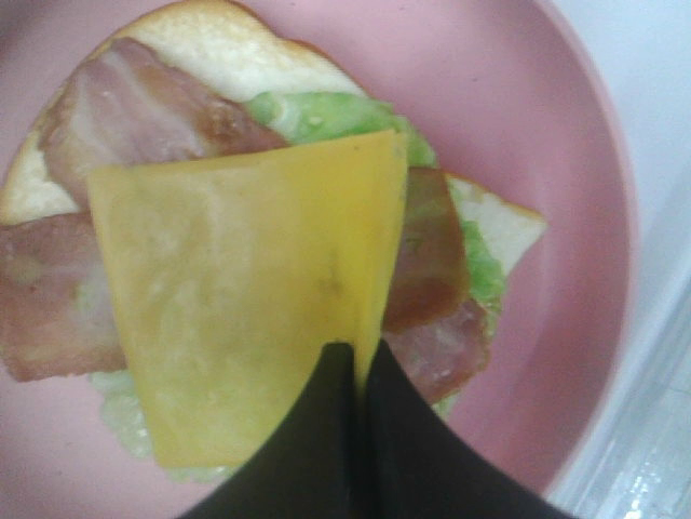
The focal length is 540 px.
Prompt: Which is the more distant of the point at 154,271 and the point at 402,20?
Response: the point at 402,20

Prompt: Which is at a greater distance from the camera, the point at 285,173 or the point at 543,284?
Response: the point at 543,284

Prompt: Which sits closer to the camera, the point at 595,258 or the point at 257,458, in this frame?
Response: the point at 257,458

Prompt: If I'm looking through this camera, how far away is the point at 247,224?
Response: 12.2 centimetres

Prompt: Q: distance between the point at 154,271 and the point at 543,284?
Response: 12.3 centimetres

